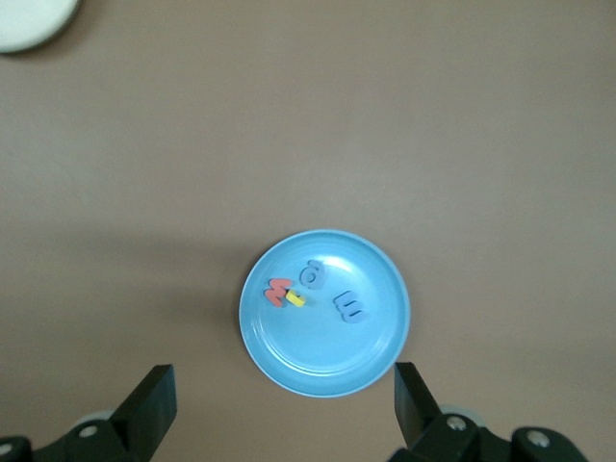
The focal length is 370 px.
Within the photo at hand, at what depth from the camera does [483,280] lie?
0.452 metres

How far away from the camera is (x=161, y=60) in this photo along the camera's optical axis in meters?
0.440

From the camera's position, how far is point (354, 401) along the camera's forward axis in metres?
0.458

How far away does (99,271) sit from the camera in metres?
0.450

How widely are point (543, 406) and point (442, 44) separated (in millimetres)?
460

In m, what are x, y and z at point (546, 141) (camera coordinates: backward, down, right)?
(-0.445, -0.109, 0.284)

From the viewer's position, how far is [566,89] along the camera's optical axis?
1.452 feet

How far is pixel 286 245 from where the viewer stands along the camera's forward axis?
435 millimetres

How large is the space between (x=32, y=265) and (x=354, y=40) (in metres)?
0.474

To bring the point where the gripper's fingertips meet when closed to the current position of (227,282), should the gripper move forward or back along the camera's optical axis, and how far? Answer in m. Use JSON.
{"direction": "forward", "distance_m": 0.287}

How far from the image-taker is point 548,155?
44.6 centimetres

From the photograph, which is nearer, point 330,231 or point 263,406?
point 330,231

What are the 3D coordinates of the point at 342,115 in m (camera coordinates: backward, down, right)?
(-0.444, -0.140, 0.038)

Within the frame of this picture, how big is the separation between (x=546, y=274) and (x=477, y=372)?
0.478 feet

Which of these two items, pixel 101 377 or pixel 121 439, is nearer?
pixel 121 439

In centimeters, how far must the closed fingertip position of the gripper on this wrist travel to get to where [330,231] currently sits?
27.5

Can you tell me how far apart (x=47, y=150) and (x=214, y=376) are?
1.114 ft

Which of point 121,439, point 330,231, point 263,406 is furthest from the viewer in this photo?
point 263,406

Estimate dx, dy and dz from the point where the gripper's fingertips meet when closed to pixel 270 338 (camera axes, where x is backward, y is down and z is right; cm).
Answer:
(-28.2, 6.7, -3.6)

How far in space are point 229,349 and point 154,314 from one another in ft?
0.332

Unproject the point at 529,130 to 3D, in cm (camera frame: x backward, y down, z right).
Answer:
(-44.4, -12.3, 26.4)

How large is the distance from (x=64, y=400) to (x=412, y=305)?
1.460 ft

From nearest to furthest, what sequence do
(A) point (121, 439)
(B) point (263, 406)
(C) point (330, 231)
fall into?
(A) point (121, 439) → (C) point (330, 231) → (B) point (263, 406)

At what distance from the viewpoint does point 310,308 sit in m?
0.448

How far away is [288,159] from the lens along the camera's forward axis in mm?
446

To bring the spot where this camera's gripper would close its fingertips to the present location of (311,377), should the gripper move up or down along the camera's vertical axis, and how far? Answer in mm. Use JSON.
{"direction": "down", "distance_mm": 113}
